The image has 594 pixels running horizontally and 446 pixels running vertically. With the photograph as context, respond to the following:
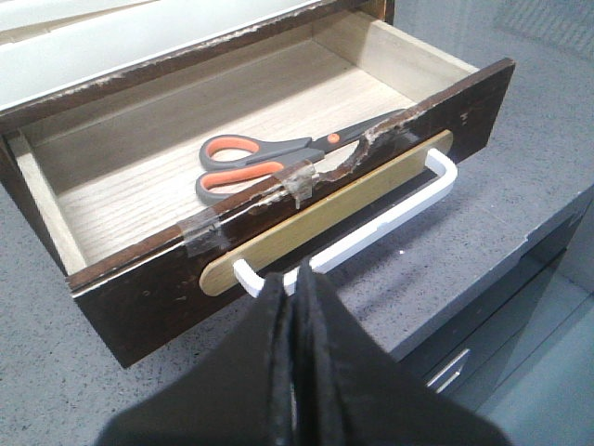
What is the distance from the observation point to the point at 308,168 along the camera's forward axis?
0.251m

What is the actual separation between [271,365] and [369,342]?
19 millimetres

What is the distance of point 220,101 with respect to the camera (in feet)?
1.387

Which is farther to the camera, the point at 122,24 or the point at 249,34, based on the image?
the point at 249,34

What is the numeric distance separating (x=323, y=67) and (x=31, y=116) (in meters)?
0.270

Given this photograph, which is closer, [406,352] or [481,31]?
[406,352]

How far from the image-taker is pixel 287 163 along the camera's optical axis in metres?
0.343

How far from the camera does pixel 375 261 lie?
0.433 meters

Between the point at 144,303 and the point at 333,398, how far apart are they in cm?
18.6

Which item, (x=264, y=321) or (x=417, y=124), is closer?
(x=264, y=321)

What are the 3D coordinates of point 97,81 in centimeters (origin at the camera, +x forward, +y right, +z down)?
(29.2, -12.7, -7.7)

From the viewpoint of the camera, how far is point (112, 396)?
0.357 metres

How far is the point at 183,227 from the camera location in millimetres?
223

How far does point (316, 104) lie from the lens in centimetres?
41.6

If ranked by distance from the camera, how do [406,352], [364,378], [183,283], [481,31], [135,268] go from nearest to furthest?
[364,378] → [135,268] → [183,283] → [406,352] → [481,31]

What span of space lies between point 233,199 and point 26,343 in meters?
0.287

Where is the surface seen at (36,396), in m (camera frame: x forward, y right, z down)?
(0.361, -0.206, 0.153)

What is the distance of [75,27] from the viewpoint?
27.2 centimetres

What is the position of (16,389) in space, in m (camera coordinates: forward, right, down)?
(0.366, -0.225, 0.150)

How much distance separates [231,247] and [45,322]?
26.6cm

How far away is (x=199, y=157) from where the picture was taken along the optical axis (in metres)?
0.364

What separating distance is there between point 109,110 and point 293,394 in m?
0.365

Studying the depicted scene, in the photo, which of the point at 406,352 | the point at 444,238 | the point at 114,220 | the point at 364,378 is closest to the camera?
the point at 364,378
